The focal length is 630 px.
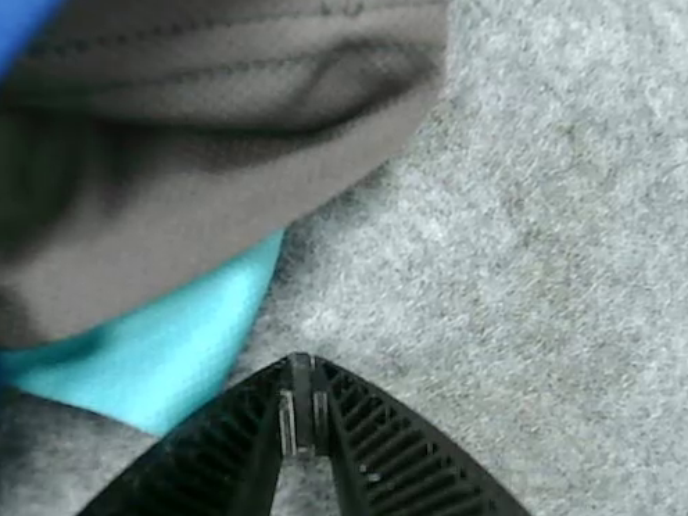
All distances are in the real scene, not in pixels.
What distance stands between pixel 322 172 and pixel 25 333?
0.050m

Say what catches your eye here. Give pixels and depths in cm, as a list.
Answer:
- grey shirt [214, 97]: 8.7 cm

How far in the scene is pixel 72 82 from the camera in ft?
0.268

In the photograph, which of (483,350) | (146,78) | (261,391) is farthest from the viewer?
(483,350)

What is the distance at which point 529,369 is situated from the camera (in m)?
0.142

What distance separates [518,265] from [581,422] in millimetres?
41

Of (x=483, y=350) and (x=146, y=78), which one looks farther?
(x=483, y=350)

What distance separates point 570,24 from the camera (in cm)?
13.7

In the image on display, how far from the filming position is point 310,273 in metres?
0.127

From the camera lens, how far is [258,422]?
106 mm

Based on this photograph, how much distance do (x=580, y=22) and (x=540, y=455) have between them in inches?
3.79

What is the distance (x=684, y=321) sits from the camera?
0.153 m

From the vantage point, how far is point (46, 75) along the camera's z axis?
8.0 cm

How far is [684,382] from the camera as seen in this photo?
155mm

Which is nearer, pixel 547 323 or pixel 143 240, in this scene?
pixel 143 240

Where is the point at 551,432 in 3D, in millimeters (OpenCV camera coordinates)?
(48, 40, 146)

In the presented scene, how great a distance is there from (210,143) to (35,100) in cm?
2.6

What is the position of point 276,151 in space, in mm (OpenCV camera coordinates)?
(-11, -17, 103)
